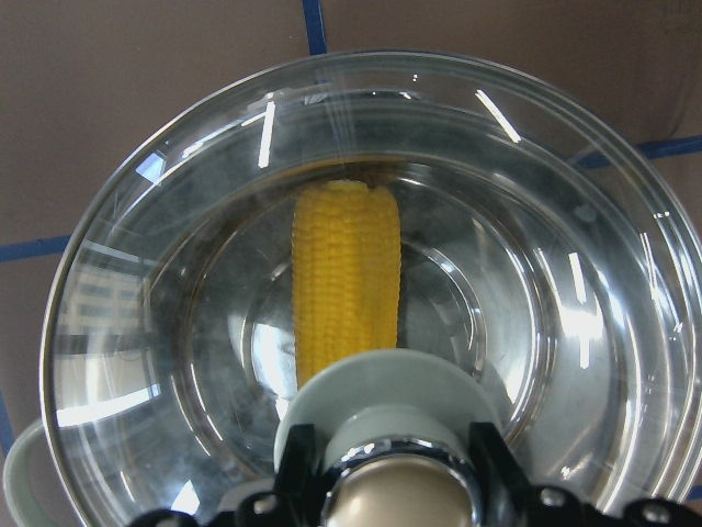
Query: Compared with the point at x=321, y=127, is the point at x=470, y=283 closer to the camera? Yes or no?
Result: no
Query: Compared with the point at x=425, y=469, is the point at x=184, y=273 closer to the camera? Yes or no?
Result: no
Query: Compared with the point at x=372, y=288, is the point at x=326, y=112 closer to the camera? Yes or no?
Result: yes
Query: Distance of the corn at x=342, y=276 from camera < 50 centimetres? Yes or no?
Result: yes
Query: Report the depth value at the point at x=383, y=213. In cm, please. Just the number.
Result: 22.4
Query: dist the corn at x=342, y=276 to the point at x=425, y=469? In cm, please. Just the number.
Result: 10.9
